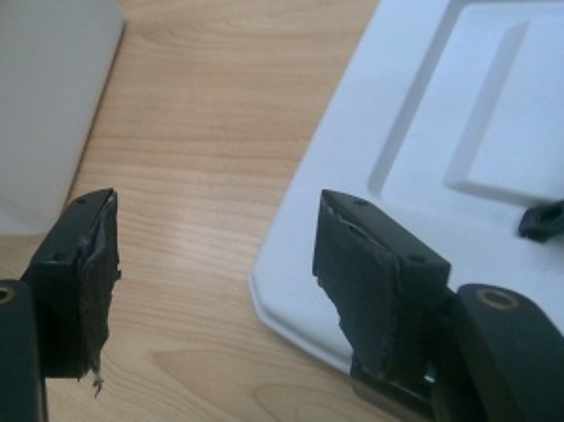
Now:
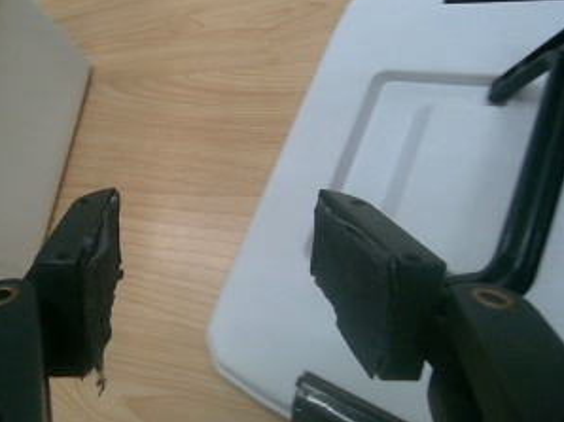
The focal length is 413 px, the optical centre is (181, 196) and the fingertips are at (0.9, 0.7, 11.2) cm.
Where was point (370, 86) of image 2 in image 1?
[446, 9]
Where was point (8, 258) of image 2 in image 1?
[35, 204]
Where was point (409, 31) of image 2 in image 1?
out of view
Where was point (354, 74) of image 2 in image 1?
[427, 0]
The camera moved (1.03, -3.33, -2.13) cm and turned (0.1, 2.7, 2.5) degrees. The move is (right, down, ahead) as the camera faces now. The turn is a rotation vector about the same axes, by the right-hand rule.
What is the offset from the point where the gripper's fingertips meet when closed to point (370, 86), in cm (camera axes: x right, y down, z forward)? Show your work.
Match in image 1: (446, 9)
Lens distortion: small
With the camera's turn undone = (446, 9) rotated by (-0.1, -2.7, -2.5) degrees = (411, 4)
Parallax in y = 4 - 86 = -82 px
Pixels from centre = 4 - 196 = -192 px
Depth = (focal length · move down - pixels from centre · move ahead) / parallax = (413 · (-3.33) - (-192) · (-2.13)) / (-82) = (-1375.29 - 408.96) / (-82) = -1784.25 / (-82) = 21.8 cm
Right of the camera ≈ 10.1 cm
Down from the camera ≈ -5.9 cm
From the fingertips = (right, down, depth) - fingertips = (10.1, -5.9, 21.8) - (0.9, 0.7, 11.2) = (9.2, -6.6, 10.6) cm
Is that point where the fingertips would close? no
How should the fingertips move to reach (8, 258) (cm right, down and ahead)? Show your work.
Match in image 1: (35, 204)
Lens distortion: small
With the camera's turn undone = (35, 204) rotated by (-0.1, -2.7, -2.5) degrees = (13, 212)
Parallax in y = 212 - 258 = -46 px
Pixels from centre = 212 - 196 = 16 px
Depth = (focal length · move down - pixels from centre · move ahead) / parallax = (413 · (-3.33) - 16 · (-2.13)) / (-46) = (-1375.29 - (-34.08)) / (-46) = -1341.21 / (-46) = 29.2 cm
Right of the camera = (x - centre x) · depth / focal length = (8 - 181) · 29.2 / 413 = -12.2 cm
Down from the camera = (y - centre y) · depth / focal length = (258 - 196) · 29.2 / 413 = 4.4 cm
From the fingertips = (right, down, depth) - fingertips = (-12.2, 4.4, 29.2) - (0.9, 0.7, 11.2) = (-13.1, 3.7, 18.0) cm
Is that point where the fingertips would close? no
